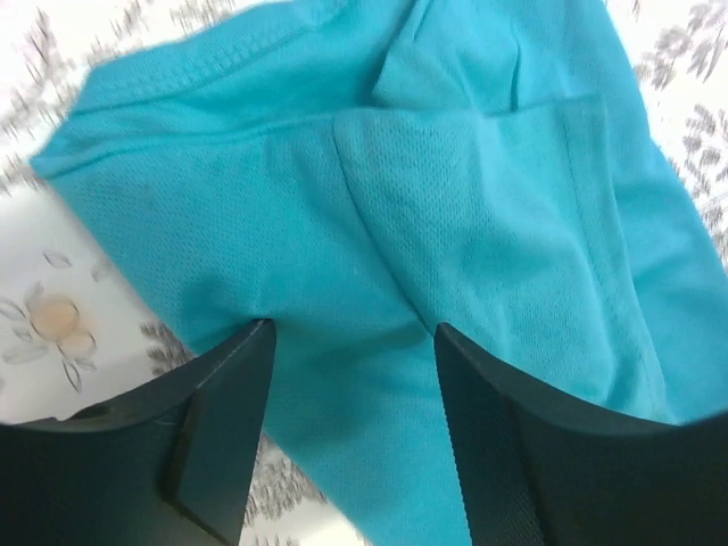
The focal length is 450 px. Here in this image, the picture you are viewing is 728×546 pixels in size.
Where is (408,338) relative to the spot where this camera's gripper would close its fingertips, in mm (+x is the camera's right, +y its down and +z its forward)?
(21, 4, 10)

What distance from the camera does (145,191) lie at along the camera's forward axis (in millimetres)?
129

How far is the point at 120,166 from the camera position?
0.13 meters

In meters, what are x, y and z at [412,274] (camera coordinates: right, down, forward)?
(0.019, -0.001, 0.147)

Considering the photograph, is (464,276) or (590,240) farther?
(590,240)

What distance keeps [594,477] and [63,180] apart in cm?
14.4

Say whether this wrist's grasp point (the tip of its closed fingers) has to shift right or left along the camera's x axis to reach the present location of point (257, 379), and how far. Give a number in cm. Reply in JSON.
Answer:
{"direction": "left", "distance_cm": 2.8}

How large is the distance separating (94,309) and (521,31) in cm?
19.2

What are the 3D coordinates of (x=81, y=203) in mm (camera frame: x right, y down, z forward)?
(-80, -22, 128)

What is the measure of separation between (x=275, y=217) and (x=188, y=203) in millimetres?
26

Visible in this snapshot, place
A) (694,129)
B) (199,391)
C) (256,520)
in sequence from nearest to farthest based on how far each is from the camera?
(199,391) → (256,520) → (694,129)

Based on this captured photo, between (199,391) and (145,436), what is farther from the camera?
(199,391)

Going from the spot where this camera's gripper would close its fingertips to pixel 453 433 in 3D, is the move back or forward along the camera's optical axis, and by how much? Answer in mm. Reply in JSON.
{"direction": "back", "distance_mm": 24}

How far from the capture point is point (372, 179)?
5.44 inches

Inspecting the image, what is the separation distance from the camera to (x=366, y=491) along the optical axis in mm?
167

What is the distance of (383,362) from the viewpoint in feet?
0.53

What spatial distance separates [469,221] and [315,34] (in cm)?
8.0

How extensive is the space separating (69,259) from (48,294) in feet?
0.04

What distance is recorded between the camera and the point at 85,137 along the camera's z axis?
12.8 cm

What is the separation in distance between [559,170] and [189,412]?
164mm

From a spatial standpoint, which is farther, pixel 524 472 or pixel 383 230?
pixel 383 230

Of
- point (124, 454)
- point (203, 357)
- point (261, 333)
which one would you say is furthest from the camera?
point (261, 333)

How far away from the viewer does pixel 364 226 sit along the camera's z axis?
0.14 metres

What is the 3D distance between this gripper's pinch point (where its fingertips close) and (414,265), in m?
0.03

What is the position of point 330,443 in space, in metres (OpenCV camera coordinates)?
(-0.009, 0.060, 0.161)

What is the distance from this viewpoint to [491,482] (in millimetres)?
90

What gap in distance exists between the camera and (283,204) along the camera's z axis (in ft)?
0.47
